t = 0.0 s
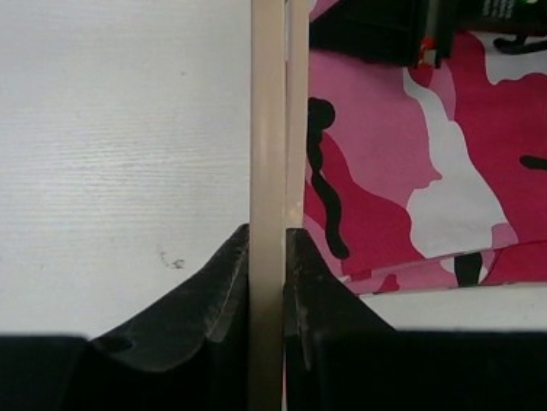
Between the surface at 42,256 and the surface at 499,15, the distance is 316 mm.
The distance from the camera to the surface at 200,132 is 390 mm.
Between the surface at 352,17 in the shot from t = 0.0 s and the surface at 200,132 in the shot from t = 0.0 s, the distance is 128 mm.
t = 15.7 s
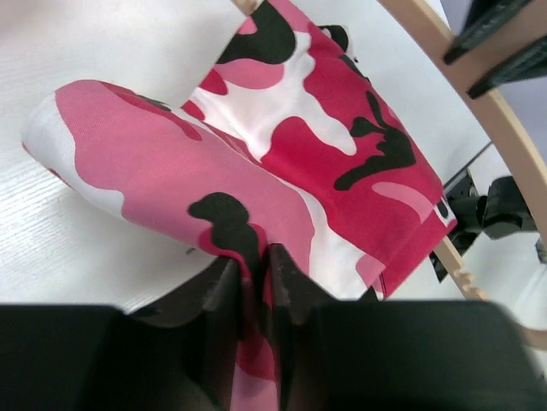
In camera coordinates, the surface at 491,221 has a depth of 510 mm.
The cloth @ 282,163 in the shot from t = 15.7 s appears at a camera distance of 254 mm.
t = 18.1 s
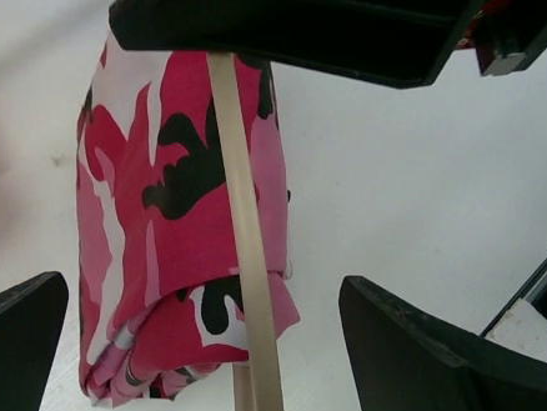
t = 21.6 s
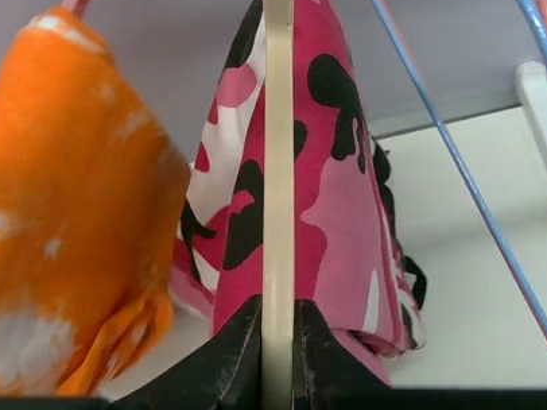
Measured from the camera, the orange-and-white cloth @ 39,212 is 270 mm away.
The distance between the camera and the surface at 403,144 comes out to 589 mm.
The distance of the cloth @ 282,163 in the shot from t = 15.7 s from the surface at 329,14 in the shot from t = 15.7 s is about 358 mm.
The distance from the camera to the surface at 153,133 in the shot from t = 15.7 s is 150 mm.
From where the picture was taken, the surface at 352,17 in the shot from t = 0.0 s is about 361 mm away.
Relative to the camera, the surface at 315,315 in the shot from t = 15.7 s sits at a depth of 34 mm.
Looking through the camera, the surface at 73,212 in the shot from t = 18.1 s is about 491 mm away.
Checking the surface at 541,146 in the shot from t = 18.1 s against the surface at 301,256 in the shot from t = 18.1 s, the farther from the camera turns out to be the surface at 541,146 in the shot from t = 18.1 s.
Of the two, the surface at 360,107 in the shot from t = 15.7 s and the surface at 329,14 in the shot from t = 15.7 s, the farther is the surface at 329,14 in the shot from t = 15.7 s.
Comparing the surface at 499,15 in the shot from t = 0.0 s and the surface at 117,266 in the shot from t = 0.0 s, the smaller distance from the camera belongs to the surface at 499,15 in the shot from t = 0.0 s.
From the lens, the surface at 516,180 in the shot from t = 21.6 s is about 557 mm away.
